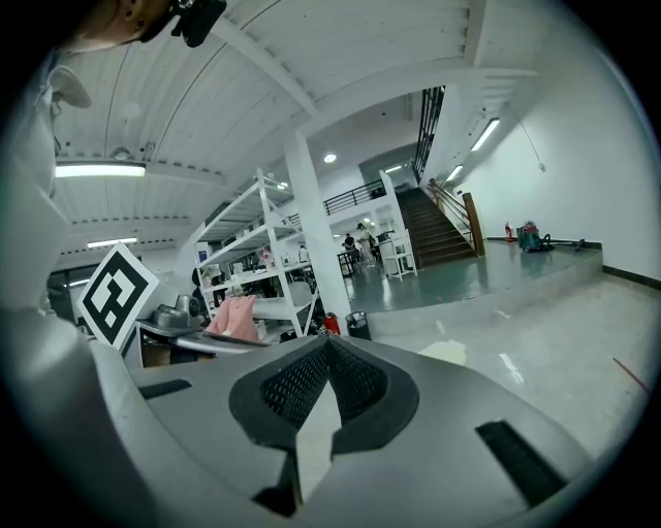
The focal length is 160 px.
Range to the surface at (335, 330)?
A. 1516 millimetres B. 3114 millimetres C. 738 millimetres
A
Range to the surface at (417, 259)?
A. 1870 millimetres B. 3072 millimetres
B
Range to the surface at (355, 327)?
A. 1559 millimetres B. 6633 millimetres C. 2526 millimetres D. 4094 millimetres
A
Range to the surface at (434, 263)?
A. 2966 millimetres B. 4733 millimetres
A
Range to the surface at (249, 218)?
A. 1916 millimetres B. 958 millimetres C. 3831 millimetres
A
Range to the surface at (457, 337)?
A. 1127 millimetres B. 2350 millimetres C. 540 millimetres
A
